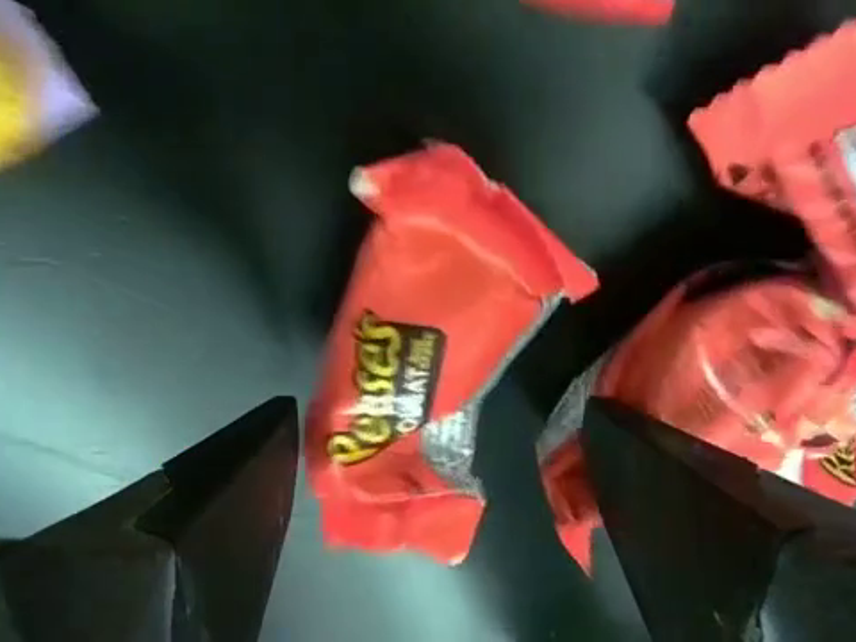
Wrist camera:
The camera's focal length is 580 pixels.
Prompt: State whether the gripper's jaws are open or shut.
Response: Open, with a wide gap

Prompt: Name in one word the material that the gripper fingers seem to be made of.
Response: Plastic

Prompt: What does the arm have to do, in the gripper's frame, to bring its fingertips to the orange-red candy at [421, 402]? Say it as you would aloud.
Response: Left four millimetres; up nine millimetres; back ten millimetres.

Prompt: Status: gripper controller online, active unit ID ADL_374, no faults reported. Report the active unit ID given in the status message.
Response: The active unit ID is ADL_374.

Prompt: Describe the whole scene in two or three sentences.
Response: Several small items in bright red-orange wrappers lie on a dark, slightly shiny surface, and part of a yellow and whitish item shows at the top left. The one in the middle has a Reese's label. Two dark gripper fingers reach in from the bottom left and bottom right.

